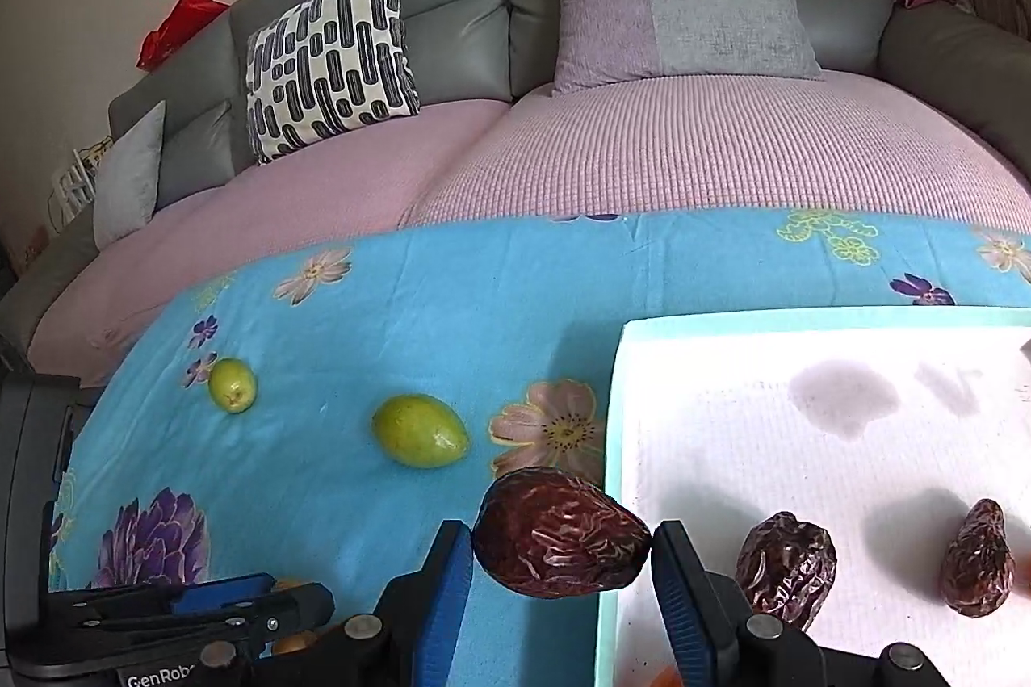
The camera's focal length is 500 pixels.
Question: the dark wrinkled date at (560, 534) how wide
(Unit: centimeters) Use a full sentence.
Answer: The dark wrinkled date at (560, 534) has a width of 4.3 cm.

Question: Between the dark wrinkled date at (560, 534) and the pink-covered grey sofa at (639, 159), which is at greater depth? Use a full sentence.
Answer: Between the dark wrinkled date at (560, 534) and the pink-covered grey sofa at (639, 159), the greater distance from the camera belongs to the pink-covered grey sofa.

